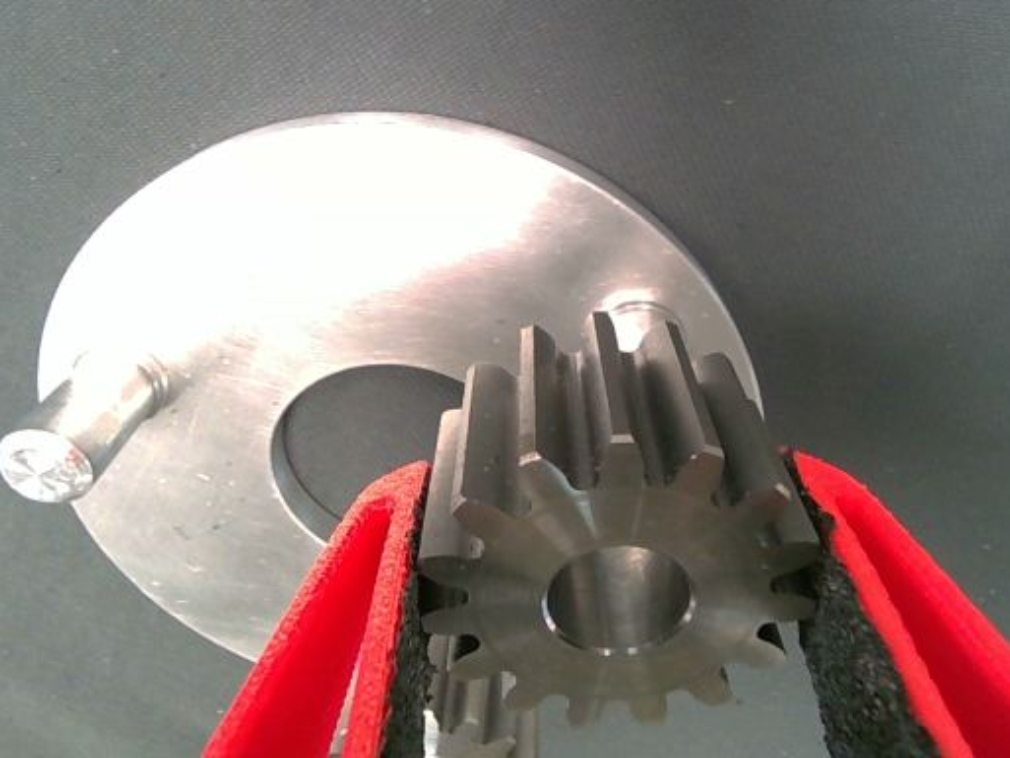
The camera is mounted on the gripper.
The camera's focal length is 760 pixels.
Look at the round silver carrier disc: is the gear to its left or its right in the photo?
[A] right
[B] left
A
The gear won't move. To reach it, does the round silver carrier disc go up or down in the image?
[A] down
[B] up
A
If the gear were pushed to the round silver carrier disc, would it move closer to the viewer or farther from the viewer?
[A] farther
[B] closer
A
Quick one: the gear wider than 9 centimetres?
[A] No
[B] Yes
A
